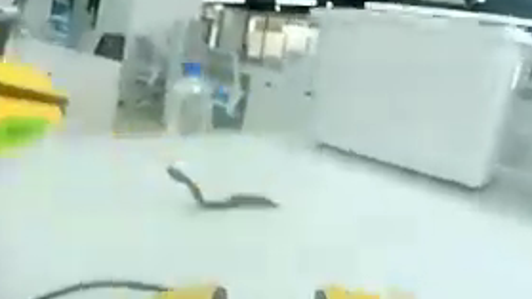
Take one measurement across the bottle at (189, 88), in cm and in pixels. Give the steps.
Actual span ≈ 9.5 cm
Endpoints: (189, 63), (189, 134)
Span in pixels = 134 − 63 = 71 px
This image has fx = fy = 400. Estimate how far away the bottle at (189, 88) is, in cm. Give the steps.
Distance = focal length × actual span ÷ span in pixels = 400 × 9.5 ÷ 71 = 53.5 cm
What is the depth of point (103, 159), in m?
0.494
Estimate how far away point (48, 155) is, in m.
0.454
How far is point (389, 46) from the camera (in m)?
0.677
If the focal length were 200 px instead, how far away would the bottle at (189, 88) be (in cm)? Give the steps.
Distance = focal length × actual span ÷ span in pixels = 200 × 9.5 ÷ 71 = 26.8 cm
